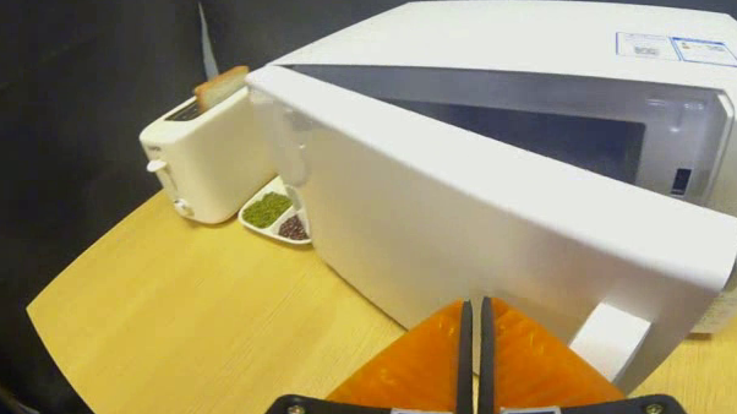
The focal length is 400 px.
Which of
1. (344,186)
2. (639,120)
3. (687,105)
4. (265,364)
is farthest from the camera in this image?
(265,364)

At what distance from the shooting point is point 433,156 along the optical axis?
0.15 metres

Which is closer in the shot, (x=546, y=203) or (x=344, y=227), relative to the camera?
(x=546, y=203)

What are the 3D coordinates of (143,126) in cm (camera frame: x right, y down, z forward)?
(-58.8, -19.4, 89.0)

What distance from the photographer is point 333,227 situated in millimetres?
301

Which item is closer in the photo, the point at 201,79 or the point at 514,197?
the point at 514,197

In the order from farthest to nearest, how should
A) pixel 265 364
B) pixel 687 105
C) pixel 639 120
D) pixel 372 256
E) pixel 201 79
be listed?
1. pixel 201 79
2. pixel 265 364
3. pixel 372 256
4. pixel 639 120
5. pixel 687 105

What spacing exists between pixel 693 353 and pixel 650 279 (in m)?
0.25

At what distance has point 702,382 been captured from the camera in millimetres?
206

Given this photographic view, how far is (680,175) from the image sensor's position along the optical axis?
0.546ft

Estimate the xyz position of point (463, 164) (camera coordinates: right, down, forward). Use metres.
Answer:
(0.034, -0.017, 0.140)

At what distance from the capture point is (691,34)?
0.19 meters

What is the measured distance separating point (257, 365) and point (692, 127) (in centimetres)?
41.0

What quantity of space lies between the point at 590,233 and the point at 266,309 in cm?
37.8

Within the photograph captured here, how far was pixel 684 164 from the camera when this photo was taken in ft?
0.53

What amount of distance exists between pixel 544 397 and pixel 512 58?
0.19 meters

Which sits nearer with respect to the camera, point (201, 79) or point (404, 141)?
point (404, 141)

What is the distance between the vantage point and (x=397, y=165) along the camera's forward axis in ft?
0.53

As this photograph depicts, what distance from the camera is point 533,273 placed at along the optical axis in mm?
132

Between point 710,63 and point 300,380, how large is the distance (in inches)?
16.37

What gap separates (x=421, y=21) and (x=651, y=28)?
20.0cm

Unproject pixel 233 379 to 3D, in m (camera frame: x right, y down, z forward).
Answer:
(-0.145, 0.196, 0.348)

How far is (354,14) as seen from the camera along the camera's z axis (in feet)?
2.20
